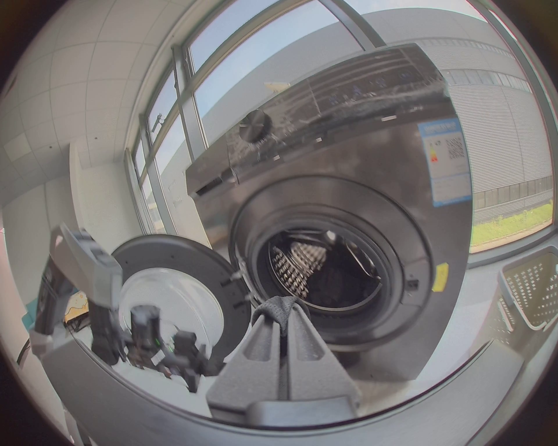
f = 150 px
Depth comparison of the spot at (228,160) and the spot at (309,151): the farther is the spot at (228,160).
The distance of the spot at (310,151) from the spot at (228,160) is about 6.5 inches.
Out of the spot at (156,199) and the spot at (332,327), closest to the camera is the spot at (332,327).
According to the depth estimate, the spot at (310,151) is 8.1 inches from the camera.
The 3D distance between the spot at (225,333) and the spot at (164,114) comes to 97.2 inches.
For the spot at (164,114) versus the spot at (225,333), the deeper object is the spot at (164,114).
